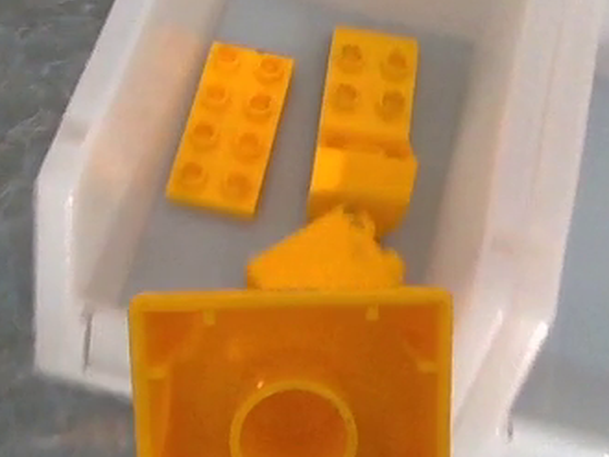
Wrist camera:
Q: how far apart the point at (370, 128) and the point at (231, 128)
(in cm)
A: Approx. 4.9cm
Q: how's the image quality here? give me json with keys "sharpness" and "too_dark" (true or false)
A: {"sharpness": "a bit soft and blurry", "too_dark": false}
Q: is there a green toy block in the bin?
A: no, none are green
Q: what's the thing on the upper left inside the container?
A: it's a yellow-orange toy building brick with two rows of four studs.
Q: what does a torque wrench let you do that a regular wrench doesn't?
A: it lets you tighten a bolt to a specific, set amount of torque.
